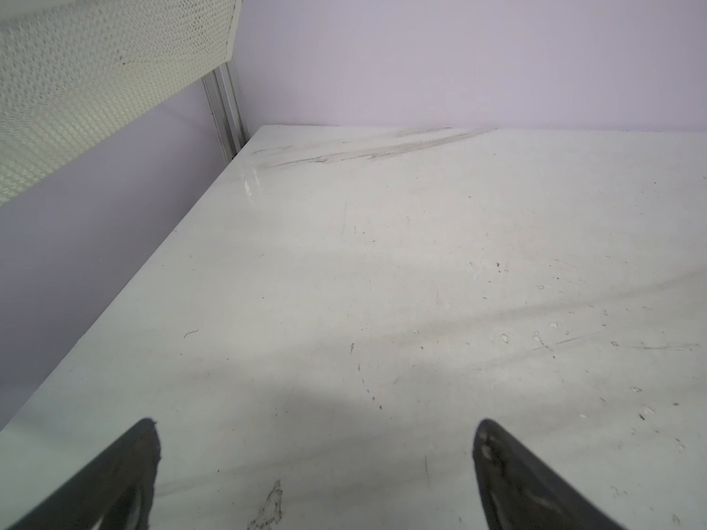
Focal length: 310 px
Can you tell me whether the spot at pixel (552, 446) or the spot at pixel (57, 74) is closer to the camera?
1: the spot at pixel (57, 74)
2: the spot at pixel (552, 446)
1
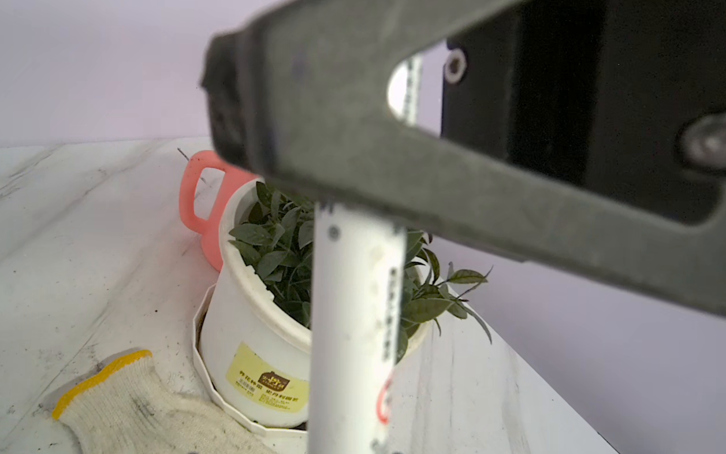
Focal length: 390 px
Can you tell me whether the spot at pixel (222, 294) or the spot at pixel (15, 58) is closer to the camera?
1: the spot at pixel (222, 294)
2: the spot at pixel (15, 58)
1
